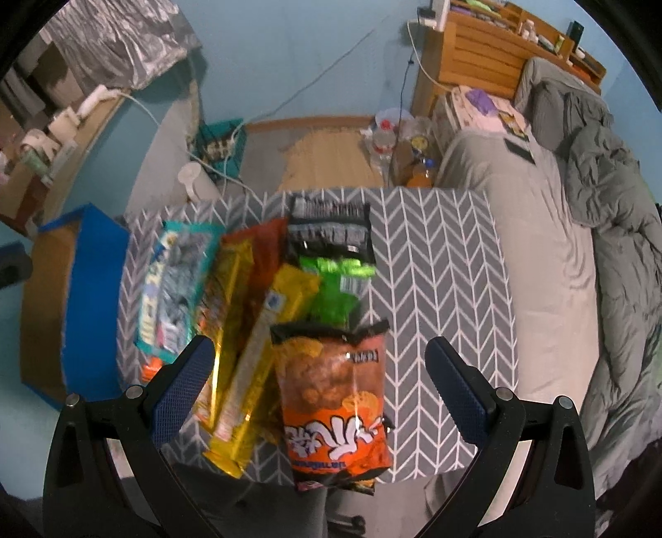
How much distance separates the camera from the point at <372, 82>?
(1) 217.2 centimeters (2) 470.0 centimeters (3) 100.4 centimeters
(3)
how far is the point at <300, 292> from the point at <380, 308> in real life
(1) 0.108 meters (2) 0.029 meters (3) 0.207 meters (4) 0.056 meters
(1)
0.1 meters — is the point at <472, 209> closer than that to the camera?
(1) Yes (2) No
(2)
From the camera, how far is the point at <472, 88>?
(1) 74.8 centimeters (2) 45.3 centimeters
(1)
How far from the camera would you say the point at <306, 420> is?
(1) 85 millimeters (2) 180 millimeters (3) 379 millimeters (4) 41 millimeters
(2)
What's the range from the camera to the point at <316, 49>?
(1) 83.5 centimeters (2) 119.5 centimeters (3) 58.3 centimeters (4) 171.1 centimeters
(1)
